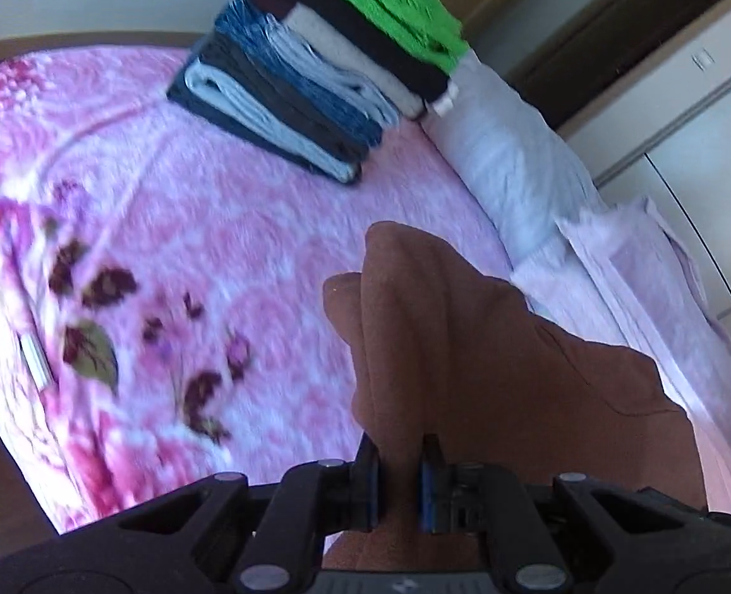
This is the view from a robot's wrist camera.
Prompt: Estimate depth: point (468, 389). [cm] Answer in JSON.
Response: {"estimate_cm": 15.9}

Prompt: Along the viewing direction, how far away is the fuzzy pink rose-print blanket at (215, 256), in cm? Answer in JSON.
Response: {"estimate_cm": 49.3}

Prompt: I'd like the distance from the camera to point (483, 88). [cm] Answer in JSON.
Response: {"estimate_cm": 96.0}

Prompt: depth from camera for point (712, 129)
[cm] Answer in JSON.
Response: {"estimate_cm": 158.1}

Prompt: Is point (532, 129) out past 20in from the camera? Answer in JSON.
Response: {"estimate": true}

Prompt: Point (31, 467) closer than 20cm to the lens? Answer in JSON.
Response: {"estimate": false}

